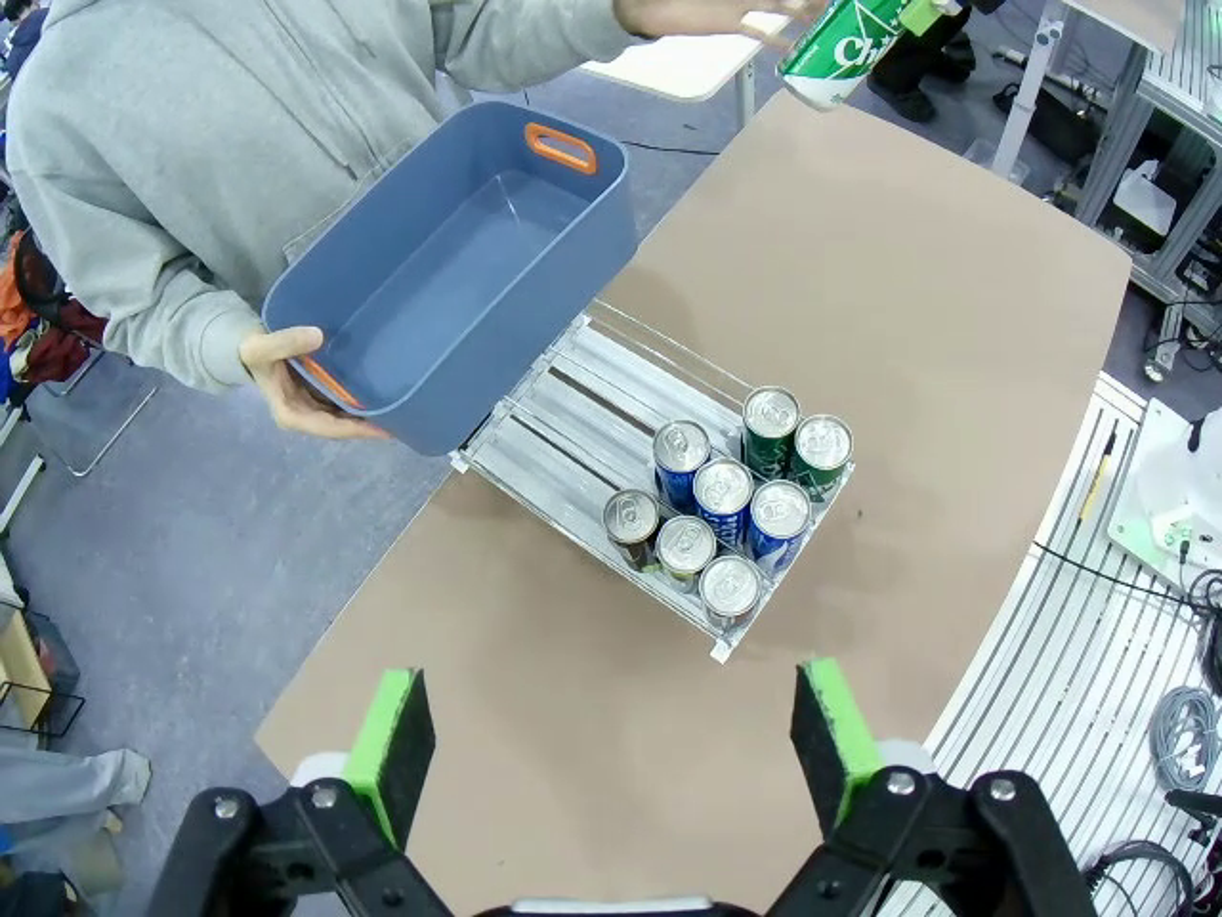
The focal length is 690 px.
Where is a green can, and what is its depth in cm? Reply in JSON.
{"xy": [825, 438], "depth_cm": 58.5}
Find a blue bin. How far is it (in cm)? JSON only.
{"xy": [440, 287], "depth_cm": 62.5}
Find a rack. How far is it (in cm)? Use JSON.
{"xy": [566, 440], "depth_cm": 77.3}
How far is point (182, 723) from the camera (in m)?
1.622
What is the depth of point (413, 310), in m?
0.620
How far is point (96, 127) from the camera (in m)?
0.437
